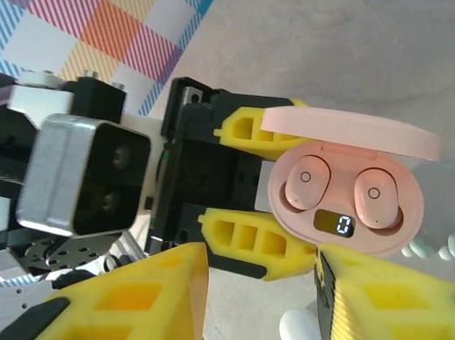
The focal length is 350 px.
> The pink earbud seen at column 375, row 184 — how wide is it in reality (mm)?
about 14 mm
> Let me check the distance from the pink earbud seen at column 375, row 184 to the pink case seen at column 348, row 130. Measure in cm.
about 3.3 cm
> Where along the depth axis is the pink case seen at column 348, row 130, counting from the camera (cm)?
about 10.0 cm
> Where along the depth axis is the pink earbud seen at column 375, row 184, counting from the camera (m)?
about 0.122 m
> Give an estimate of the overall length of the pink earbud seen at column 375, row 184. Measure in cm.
about 2.1 cm
